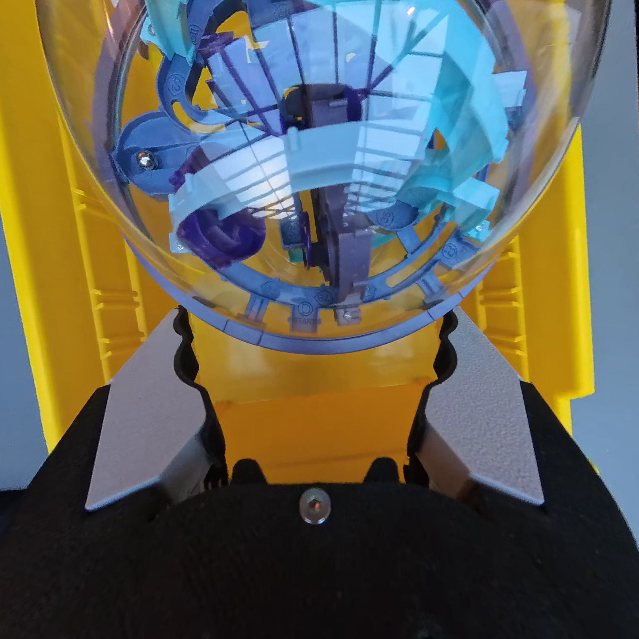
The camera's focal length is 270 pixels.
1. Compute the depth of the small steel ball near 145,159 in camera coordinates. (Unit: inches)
3.5 in.
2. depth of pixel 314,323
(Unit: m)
Around 0.101 m.
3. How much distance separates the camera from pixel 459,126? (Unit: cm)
Maybe 7.0 cm.
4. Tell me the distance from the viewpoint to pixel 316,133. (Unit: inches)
Depth: 2.5 in.
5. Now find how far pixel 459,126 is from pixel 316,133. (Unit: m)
Around 0.039 m, point to point.
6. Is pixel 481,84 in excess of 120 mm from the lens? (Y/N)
N
